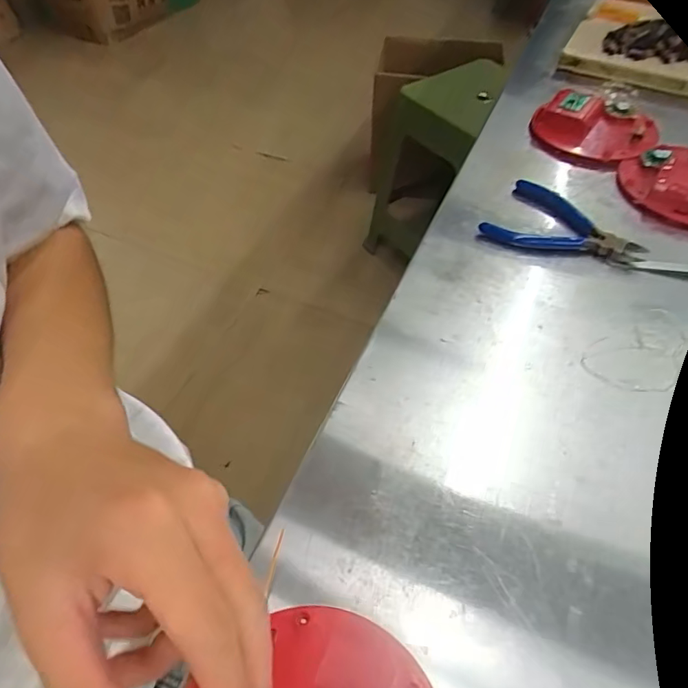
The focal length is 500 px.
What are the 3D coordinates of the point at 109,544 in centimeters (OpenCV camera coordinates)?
(-7.4, 6.3, 15.7)

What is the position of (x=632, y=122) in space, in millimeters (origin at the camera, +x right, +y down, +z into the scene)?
(291, -223, 500)

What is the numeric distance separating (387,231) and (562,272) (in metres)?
1.02

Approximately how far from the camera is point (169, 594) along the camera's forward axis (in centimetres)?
15.7

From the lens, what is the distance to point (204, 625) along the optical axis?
0.16 metres

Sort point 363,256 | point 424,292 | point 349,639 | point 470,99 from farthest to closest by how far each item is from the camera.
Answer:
point 363,256 → point 470,99 → point 424,292 → point 349,639

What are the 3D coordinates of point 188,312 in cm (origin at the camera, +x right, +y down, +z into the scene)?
(-39.1, -8.1, 125.0)

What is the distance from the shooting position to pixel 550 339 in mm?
349

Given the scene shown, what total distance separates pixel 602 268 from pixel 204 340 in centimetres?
99.7

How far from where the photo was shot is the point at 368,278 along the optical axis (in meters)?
1.35

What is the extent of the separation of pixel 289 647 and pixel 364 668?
0.121ft

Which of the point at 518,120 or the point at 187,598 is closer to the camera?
the point at 187,598

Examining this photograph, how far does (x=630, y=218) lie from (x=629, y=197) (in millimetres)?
24

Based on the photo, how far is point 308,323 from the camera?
1.26m

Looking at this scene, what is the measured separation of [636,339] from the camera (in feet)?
1.14

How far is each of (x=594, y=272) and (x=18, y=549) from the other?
39.9 cm

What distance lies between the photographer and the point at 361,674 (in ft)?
0.76

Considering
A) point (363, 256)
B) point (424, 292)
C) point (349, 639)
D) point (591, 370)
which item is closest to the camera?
point (349, 639)

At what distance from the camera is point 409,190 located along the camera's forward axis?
4.371 ft

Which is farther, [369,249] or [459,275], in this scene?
[369,249]

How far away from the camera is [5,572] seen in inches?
6.77

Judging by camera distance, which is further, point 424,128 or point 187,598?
point 424,128

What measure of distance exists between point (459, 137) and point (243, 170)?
901mm
